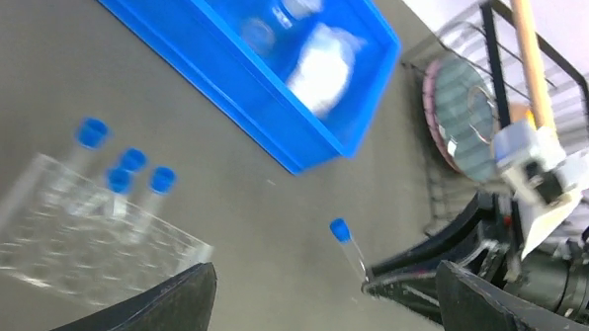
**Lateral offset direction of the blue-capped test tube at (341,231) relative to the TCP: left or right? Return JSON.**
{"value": "right"}

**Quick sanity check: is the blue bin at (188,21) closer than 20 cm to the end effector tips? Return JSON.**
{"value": false}

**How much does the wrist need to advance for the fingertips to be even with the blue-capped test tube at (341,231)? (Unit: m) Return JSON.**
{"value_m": 0.110}

